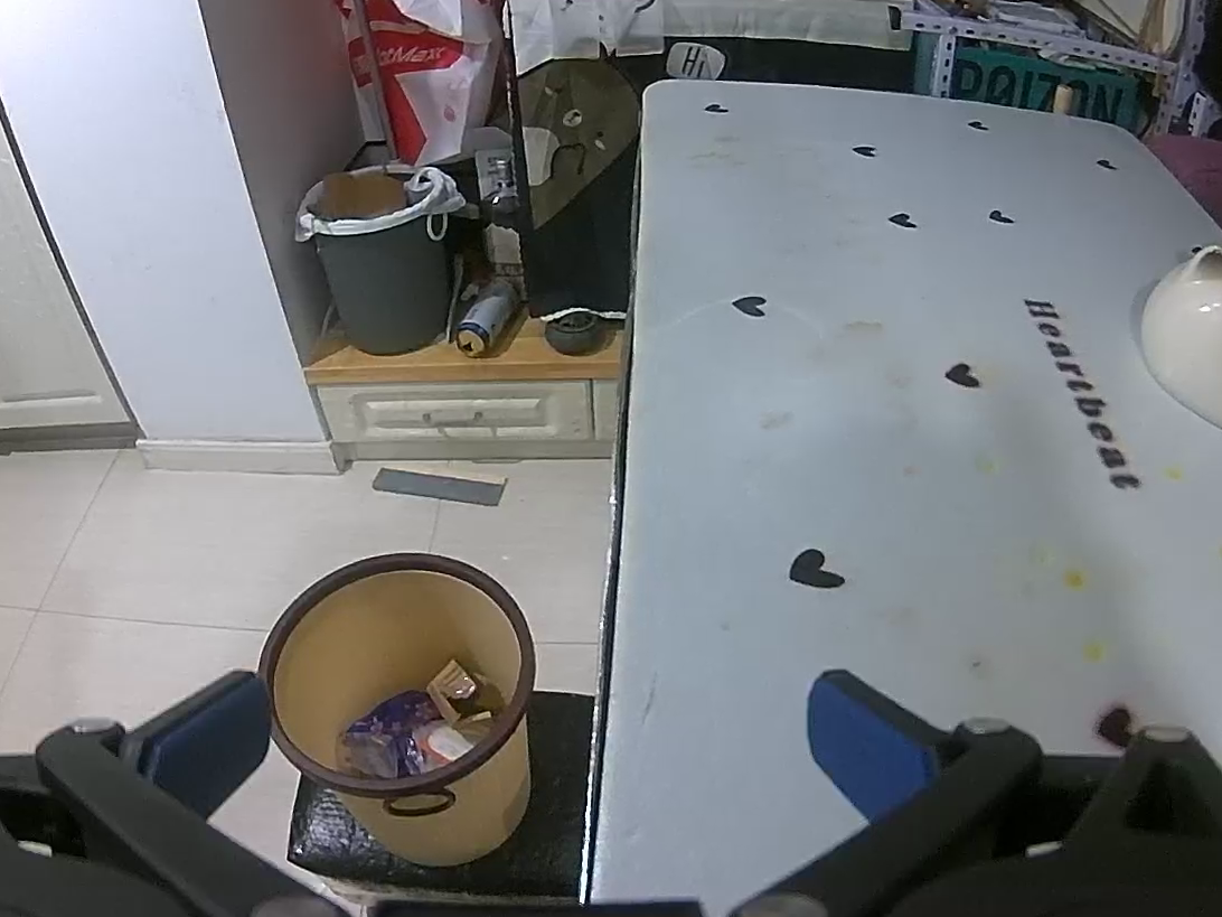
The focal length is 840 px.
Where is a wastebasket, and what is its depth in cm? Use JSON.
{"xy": [382, 259], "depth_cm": 130.5}
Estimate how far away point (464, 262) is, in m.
1.477
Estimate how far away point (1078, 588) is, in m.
0.416
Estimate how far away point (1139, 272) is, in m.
0.642
